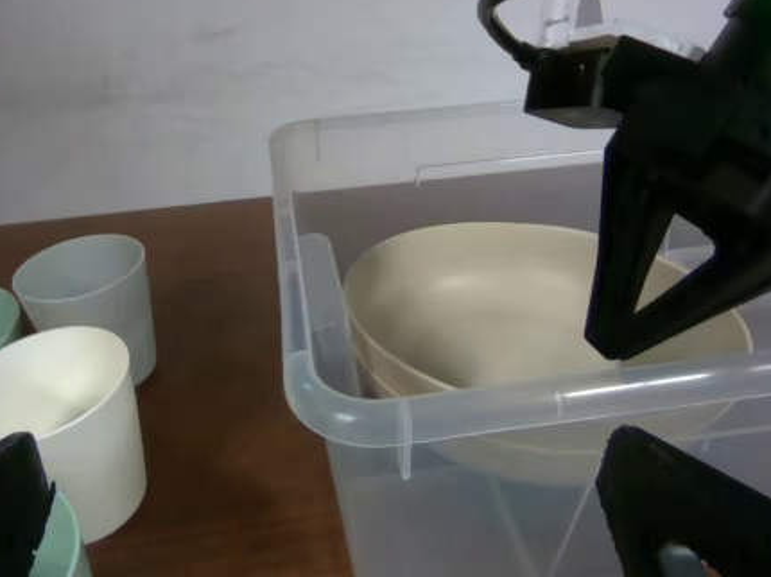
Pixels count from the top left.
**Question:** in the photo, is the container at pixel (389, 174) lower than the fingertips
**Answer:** no

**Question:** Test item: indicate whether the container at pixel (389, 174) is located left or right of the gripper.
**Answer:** right

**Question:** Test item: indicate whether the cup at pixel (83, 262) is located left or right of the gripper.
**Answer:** left

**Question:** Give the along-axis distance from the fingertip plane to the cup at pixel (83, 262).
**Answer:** 262 millimeters

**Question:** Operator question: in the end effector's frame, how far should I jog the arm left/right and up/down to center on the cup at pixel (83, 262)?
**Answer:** 159 millimeters to the left, then 96 millimeters down

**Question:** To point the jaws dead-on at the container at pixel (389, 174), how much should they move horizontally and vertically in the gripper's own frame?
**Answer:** 40 millimeters to the right, then 52 millimeters down

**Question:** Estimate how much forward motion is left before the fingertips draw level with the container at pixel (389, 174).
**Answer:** 308 millimeters

